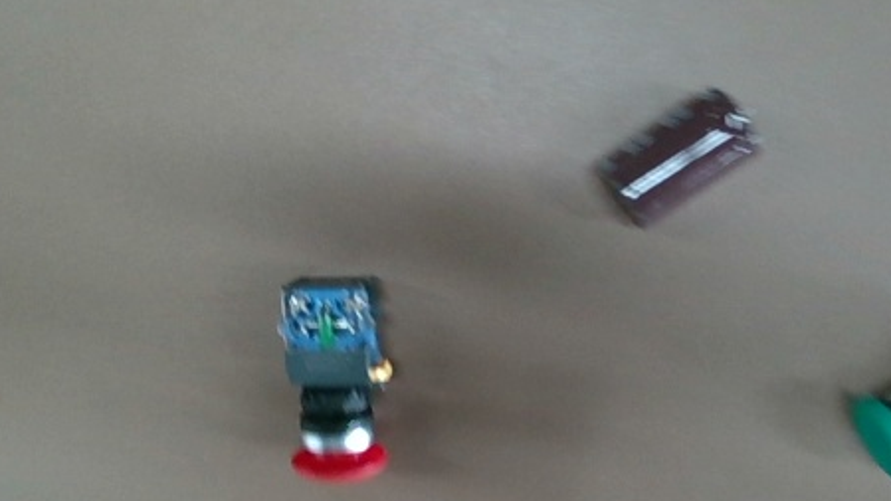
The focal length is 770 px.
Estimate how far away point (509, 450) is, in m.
0.327
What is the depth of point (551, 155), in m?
0.298
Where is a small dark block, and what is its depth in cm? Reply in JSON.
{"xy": [705, 137], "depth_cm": 27.4}
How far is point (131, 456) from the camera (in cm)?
33.6
